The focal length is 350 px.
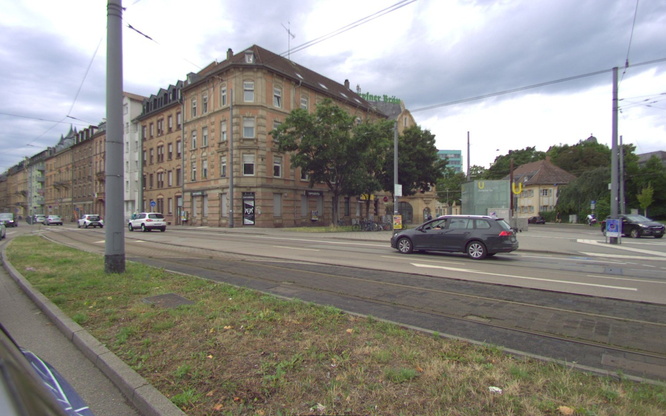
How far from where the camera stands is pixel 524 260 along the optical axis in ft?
38.6

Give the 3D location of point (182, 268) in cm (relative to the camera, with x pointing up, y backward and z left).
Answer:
(-167, -960, 402)

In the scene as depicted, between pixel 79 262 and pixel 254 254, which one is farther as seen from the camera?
pixel 254 254

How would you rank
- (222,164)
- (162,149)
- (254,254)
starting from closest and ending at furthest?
1. (254,254)
2. (222,164)
3. (162,149)

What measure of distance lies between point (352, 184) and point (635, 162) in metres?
48.2

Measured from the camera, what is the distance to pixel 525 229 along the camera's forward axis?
428 inches

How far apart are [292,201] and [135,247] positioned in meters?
21.2

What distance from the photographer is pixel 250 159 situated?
33.7m

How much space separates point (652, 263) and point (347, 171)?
69.9 ft

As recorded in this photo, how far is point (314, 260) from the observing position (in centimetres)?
1111

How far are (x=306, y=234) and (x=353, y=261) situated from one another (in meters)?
15.3

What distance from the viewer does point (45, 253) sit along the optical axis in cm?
1242

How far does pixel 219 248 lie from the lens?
50.1ft

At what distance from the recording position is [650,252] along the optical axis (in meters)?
14.2

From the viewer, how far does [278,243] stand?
61.8 ft

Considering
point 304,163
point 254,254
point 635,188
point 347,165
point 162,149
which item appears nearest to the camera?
point 254,254

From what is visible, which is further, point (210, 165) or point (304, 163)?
point (210, 165)

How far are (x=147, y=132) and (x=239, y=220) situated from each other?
23.4m

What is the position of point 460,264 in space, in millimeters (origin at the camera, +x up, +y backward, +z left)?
(-1708, -10494, -4011)

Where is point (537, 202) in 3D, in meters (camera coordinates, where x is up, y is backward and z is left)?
(0.74, -67.66, -40.91)

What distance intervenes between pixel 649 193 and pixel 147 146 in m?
63.2

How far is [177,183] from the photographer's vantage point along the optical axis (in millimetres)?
41514

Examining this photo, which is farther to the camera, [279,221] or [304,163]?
[279,221]
